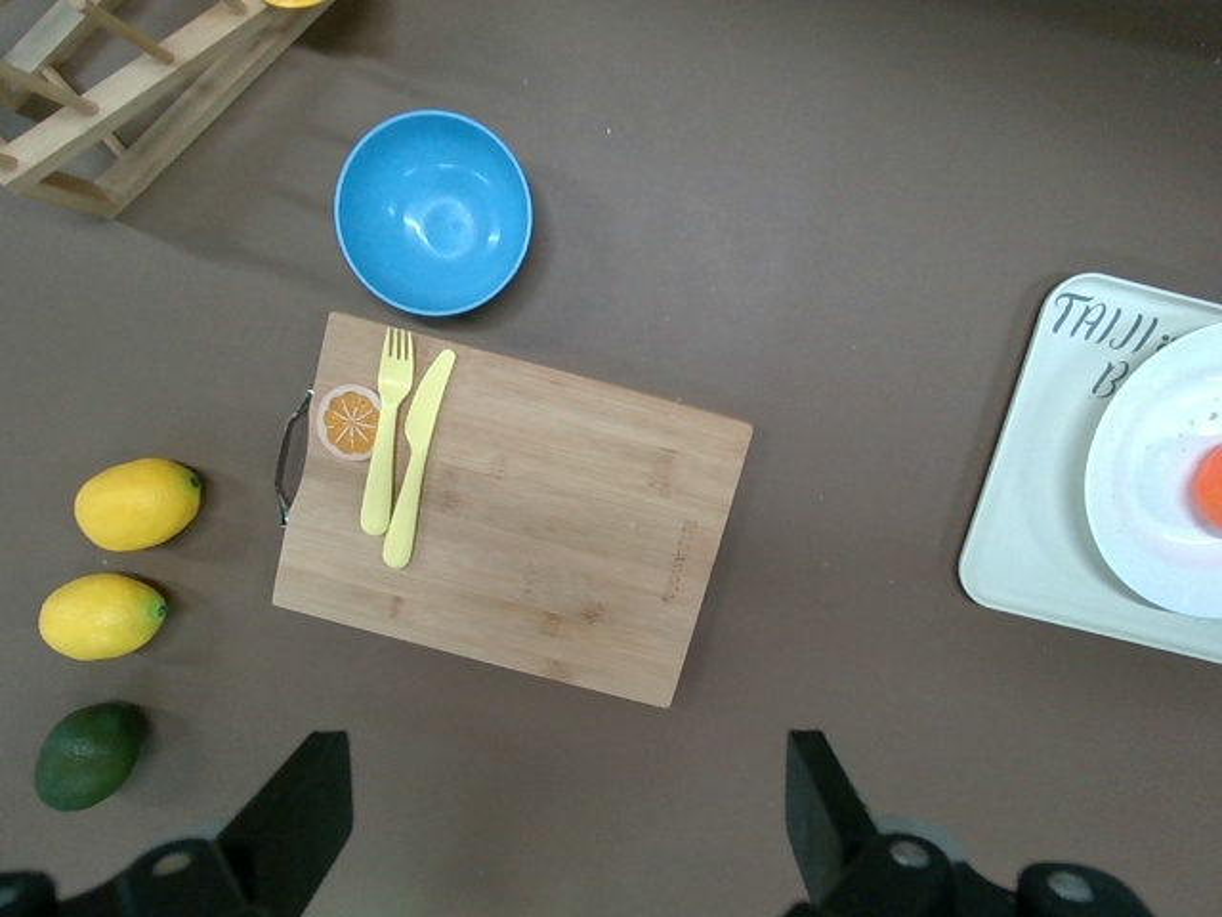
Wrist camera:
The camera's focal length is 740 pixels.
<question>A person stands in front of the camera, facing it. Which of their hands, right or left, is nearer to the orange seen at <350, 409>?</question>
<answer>right</answer>
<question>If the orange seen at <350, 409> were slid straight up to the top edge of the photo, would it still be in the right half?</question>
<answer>no</answer>
